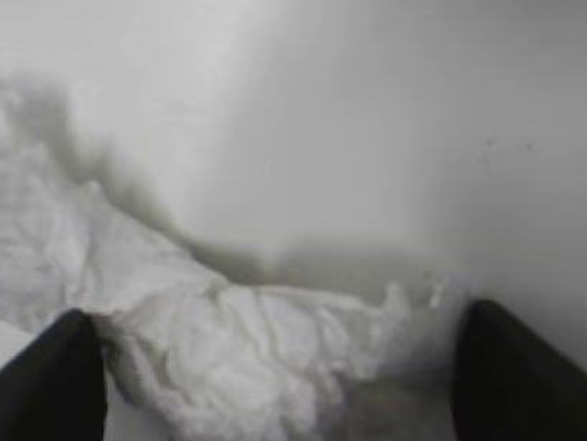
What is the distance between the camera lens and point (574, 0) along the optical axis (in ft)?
0.333

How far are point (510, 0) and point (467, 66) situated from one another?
11 mm

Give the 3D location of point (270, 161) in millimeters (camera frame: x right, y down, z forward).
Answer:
(-4, -9, 113)

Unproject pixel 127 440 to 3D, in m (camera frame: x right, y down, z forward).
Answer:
(-0.030, 0.040, 0.129)

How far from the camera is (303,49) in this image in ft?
0.354

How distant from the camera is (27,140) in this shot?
113 millimetres

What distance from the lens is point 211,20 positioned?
0.109 meters

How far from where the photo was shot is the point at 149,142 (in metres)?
0.115

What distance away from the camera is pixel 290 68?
109 mm

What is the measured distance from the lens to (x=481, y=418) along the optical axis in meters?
0.109

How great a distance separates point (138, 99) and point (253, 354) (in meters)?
0.044

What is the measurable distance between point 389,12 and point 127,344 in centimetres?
6.5

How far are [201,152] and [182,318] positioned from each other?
2.7cm

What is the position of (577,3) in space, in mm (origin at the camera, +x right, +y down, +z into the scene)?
(41, -31, 102)

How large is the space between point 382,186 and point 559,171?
2.7 centimetres

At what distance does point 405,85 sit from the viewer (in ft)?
0.352

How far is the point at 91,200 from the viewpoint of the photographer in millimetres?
113

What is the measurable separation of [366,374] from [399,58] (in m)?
0.048
